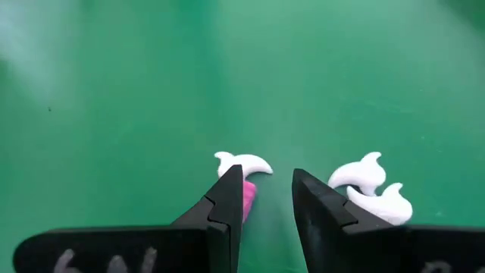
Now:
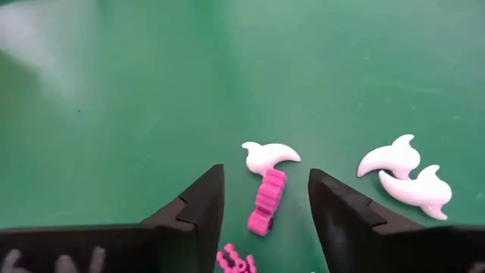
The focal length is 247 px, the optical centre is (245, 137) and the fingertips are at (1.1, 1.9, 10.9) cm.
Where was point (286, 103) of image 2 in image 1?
[262, 115]
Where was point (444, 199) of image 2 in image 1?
[406, 216]
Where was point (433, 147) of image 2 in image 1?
[399, 166]
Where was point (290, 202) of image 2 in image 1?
[259, 214]
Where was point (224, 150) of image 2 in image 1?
[198, 159]
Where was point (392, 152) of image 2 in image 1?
[360, 168]
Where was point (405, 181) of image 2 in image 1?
[371, 197]
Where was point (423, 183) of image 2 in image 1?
[387, 200]
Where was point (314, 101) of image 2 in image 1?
[289, 115]
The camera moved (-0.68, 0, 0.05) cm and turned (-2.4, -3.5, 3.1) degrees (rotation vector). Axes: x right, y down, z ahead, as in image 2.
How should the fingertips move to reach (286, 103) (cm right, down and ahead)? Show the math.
Match in image 1: (262, 115)
Lens distortion: small
Without the rotation = (262, 115) rotated by (2.4, 3.5, -3.1) degrees = (276, 103)
Disparity in x = 276 - 286 = -10 px
Pixels from centre = 276 - 245 = 31 px
Depth = (focal length * move right - pixels from centre * move ahead) / disparity = (247 * (-0.68) - 31 * 0.05) / (-10) = (-167.96 - 1.55) / (-10) = -169.51 / (-10) = 17.0 cm
Right of the camera = (x - centre x) * depth / focal length = (286 - 245) * 17.0 / 247 = 2.8 cm
Down from the camera = (y - centre y) * depth / focal length = (103 - 137) * 17.0 / 247 = -2.3 cm
From the fingertips = (right, down, depth) - fingertips = (2.8, -2.3, 17.0) - (1.1, 1.9, 10.9) = (1.7, -4.2, 6.1) cm
Between the fingers? no
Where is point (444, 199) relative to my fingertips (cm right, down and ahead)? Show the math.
Match in image 1: (406, 216)
Lens distortion: small
Without the rotation = (406, 216) rotated by (2.4, 3.5, -3.1) degrees = (430, 198)
Disparity in x = 430 - 444 = -14 px
Pixels from centre = 430 - 245 = 185 px
Depth = (focal length * move right - pixels from centre * move ahead) / disparity = (247 * (-0.68) - 185 * 0.05) / (-14) = (-167.96 - 9.25) / (-14) = -177.21 / (-14) = 12.7 cm
Right of the camera: about 10.4 cm
Down from the camera: about 3.2 cm
From the fingertips = (right, down, depth) - fingertips = (10.4, 3.2, 12.7) - (1.1, 1.9, 10.9) = (9.3, 1.3, 1.8) cm
Between the fingers? no
